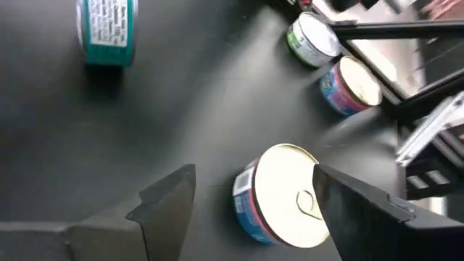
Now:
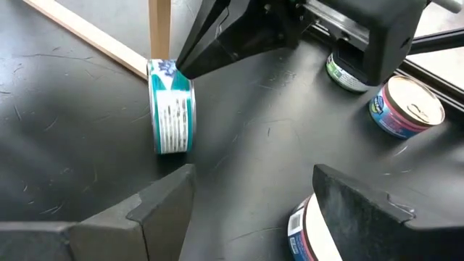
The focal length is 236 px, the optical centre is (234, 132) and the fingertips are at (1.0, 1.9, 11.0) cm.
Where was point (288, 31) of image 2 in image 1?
out of view
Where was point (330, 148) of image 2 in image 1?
[282, 117]
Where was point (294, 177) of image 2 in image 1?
[245, 139]
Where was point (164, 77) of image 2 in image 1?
out of view
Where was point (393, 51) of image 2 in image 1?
out of view
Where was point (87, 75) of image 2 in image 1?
out of view
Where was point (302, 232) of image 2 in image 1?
[250, 190]
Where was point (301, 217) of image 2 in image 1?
[251, 176]
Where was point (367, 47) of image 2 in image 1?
out of view
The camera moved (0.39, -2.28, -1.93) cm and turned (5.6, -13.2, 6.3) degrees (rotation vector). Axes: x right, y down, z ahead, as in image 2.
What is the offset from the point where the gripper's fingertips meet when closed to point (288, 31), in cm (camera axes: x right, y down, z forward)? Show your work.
Same point in image 1: out of view, so can't triangulate
Depth by eye ≈ 14.9 cm
Right of the camera = (x - centre x) × depth / focal length = (288 - 234) × 14.9 / 236 = 3.4 cm
Down from the camera = (y - centre y) × depth / focal length = (31 - 132) × 14.9 / 236 = -6.4 cm
Offset = (right, down, depth) - fingertips = (3.4, -6.4, 14.9) - (1.0, 1.9, 11.0) = (2.4, -8.3, 3.9) cm
Would the fingertips close on that exact spot? no
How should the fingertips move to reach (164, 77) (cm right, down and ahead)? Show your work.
Same point in image 1: out of view, so can't triangulate
Depth by eye ≈ 17.8 cm
Right of the camera = (x - centre x) × depth / focal length = (164 - 234) × 17.8 / 236 = -5.3 cm
Down from the camera = (y - centre y) × depth / focal length = (77 - 132) × 17.8 / 236 = -4.1 cm
Offset = (right, down, depth) - fingertips = (-5.3, -4.1, 17.8) - (1.0, 1.9, 11.0) = (-6.3, -6.0, 6.8) cm
Would the fingertips close on that exact spot? no
